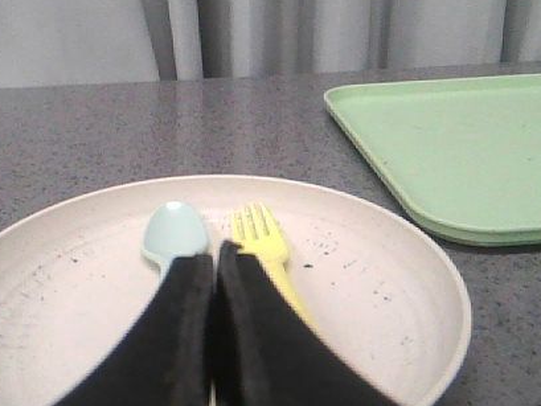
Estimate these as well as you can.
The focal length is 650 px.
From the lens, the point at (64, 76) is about 0.619 m away.
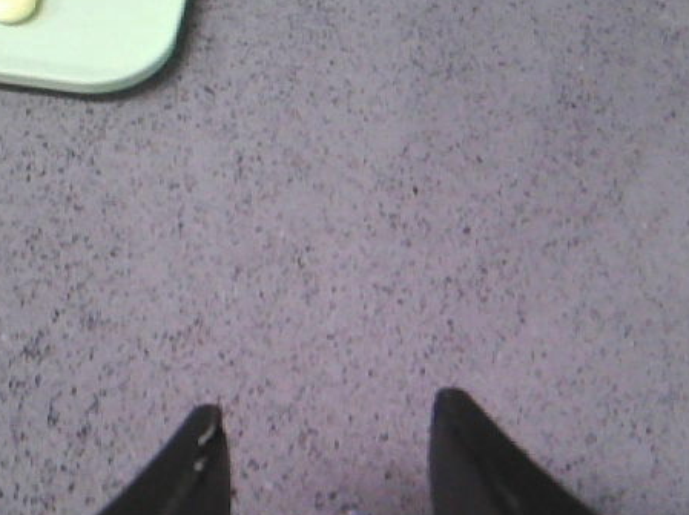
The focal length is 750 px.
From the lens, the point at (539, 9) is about 0.367 m away.
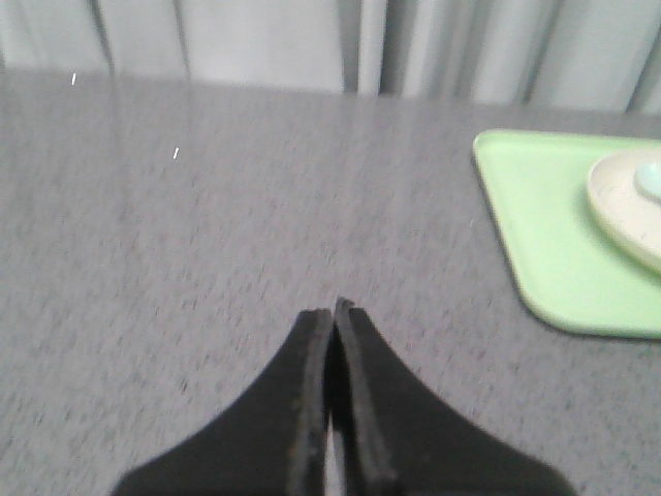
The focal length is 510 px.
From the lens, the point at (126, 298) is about 0.339 m away.
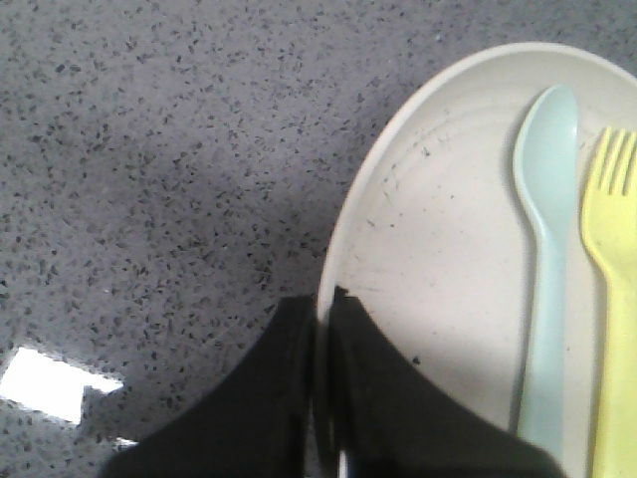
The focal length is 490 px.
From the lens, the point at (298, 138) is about 0.194 m away.
